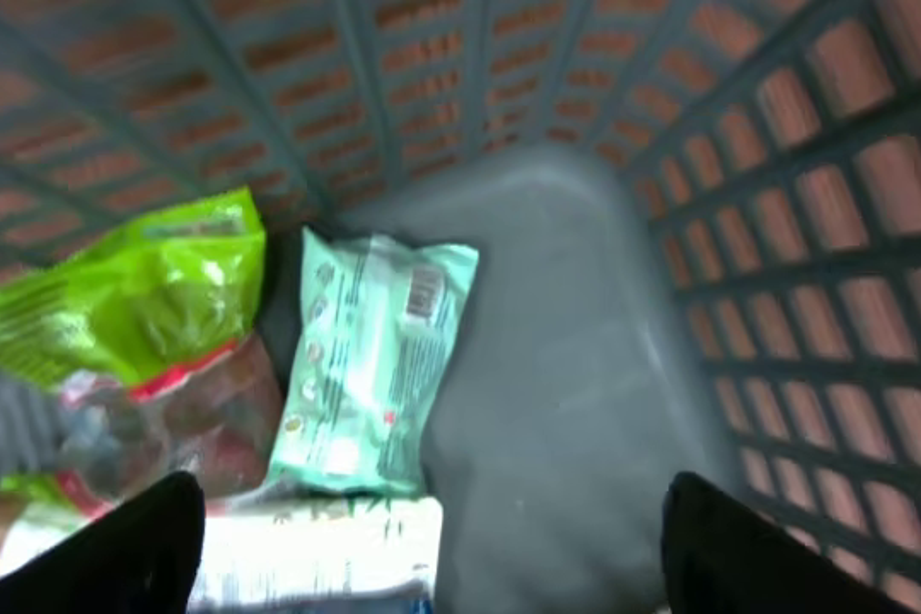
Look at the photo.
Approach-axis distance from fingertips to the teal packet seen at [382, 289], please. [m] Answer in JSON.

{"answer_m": 0.152}

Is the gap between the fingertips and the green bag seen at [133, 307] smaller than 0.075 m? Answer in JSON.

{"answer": false}

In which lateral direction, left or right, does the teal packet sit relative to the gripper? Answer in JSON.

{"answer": "left"}

